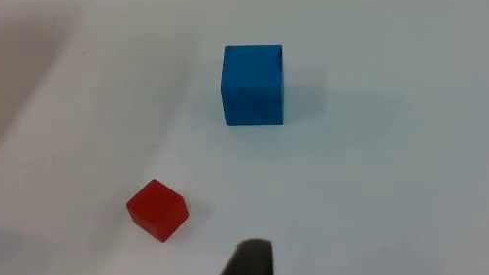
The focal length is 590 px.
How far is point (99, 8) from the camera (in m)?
0.612
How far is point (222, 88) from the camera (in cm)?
47.0
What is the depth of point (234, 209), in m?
0.455
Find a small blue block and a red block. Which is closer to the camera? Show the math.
Small blue block: at (253, 87), depth ≈ 47.0 cm
Red block: at (157, 209), depth ≈ 42.6 cm
Compare the depths: 42.6 < 47.0
Closer to the camera: red block
